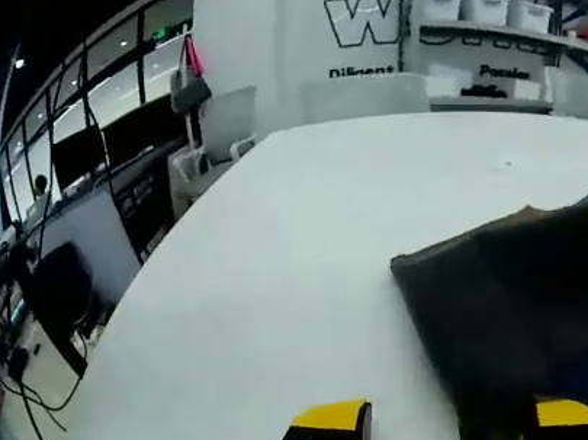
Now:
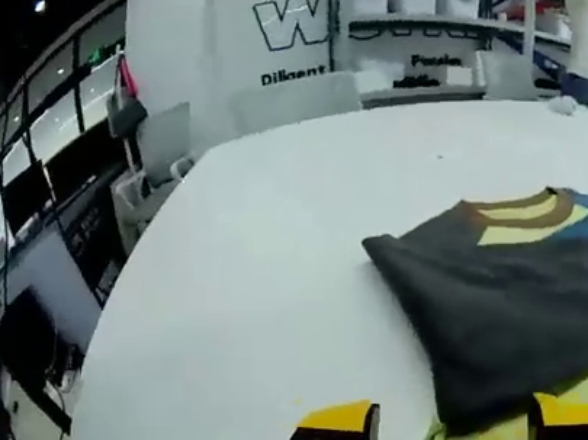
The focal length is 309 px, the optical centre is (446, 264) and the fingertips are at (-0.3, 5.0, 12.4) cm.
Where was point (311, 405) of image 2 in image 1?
[310, 401]
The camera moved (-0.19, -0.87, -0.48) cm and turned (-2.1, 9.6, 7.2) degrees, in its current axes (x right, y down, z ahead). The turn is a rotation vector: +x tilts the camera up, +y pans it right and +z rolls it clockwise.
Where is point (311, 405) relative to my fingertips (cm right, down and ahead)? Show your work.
Same point in image 1: (310, 401)
Lens distortion: too large to triangulate
Estimated depth: about 14.1 cm
Right of the camera: about -7.2 cm
Down from the camera: about 7.6 cm
Offset = (right, down, depth) - fingertips = (-7.2, 7.6, 14.1) - (-0.3, 5.0, 12.4) = (-6.9, 2.6, 1.7) cm
Between the fingers? no
